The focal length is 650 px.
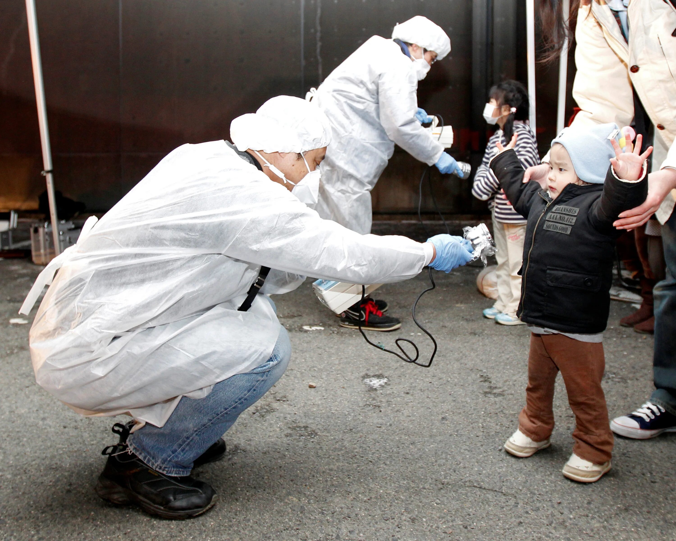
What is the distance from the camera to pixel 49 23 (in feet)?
22.2

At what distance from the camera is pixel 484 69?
253 inches

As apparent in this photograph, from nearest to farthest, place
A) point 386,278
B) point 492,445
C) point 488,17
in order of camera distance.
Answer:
point 386,278
point 492,445
point 488,17

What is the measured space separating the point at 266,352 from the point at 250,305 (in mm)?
202

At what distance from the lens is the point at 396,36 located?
3924 millimetres

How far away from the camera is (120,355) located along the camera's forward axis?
179 cm

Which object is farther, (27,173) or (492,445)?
(27,173)

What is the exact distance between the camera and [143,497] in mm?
1936

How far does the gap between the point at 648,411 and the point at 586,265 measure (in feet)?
2.51

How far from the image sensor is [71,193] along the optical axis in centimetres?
720

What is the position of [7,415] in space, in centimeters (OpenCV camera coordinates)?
(-133, 58, 262)

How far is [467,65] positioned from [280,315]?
385 centimetres

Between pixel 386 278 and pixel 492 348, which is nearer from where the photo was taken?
pixel 386 278

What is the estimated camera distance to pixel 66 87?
22.7 feet

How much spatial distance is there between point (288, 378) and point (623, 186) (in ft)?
5.65

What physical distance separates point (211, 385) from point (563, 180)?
1.28 meters

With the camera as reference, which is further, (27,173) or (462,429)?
(27,173)

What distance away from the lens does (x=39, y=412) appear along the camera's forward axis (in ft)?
8.68

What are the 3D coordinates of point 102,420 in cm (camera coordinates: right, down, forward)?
(-92, 59, 254)

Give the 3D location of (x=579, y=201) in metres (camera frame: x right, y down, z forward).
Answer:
(0.76, -0.22, 2.05)

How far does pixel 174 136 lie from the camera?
22.9 ft

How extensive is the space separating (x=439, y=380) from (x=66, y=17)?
5889 millimetres

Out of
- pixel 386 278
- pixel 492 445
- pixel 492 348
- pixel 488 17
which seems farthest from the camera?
pixel 488 17
